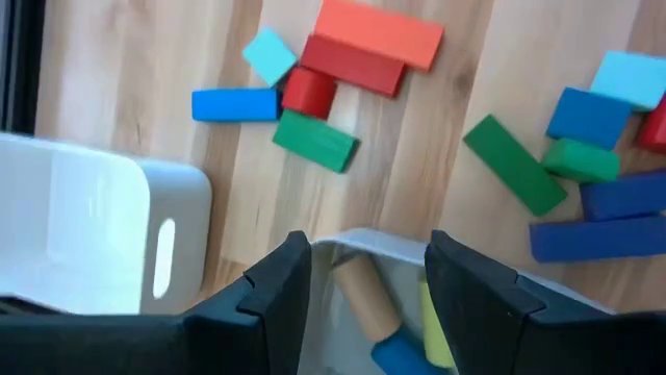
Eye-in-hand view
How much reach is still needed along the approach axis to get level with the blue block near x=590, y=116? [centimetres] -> 11 centimetres.
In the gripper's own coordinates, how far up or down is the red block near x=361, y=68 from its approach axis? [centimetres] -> 6 centimetres up.
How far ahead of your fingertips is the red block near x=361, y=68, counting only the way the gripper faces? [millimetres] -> 162 millimetres.
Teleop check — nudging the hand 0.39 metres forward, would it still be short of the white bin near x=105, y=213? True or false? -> False.
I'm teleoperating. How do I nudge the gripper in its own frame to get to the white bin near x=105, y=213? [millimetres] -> 230 millimetres left, 73 millimetres down and 195 millimetres forward.
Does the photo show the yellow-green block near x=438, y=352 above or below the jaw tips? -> Below.
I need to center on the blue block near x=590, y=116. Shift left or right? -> Right.
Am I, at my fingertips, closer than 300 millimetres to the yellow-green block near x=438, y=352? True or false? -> True.
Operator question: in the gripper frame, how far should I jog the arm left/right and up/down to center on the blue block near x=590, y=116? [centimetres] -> 15 centimetres right and 3 centimetres up.
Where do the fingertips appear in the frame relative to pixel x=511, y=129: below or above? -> Below.
